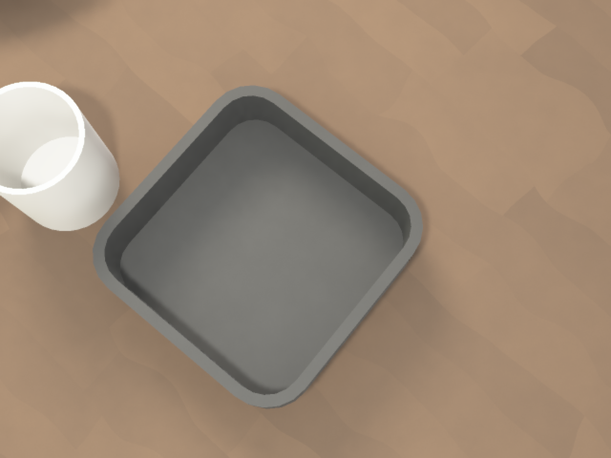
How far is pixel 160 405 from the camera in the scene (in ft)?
1.58

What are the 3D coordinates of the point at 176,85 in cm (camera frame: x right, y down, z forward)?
(-9.0, -10.0, 53.5)

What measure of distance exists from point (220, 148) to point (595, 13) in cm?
28.4

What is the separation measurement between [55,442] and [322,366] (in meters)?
0.18

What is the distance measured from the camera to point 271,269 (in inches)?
19.67

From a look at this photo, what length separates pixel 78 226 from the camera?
50.5cm

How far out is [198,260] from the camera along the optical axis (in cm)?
50.1

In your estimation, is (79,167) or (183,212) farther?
(183,212)

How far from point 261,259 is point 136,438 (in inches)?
5.37

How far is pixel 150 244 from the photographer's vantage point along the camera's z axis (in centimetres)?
50.4

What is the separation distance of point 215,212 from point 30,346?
5.75 inches

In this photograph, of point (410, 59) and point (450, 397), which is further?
point (410, 59)

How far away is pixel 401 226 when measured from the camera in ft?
1.64

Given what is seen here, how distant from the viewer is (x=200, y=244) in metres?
0.50

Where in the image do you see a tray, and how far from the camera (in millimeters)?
(259, 245), 503 millimeters

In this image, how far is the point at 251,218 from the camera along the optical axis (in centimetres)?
50.8

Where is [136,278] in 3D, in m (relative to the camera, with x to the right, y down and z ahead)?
(-0.109, 0.032, 0.498)
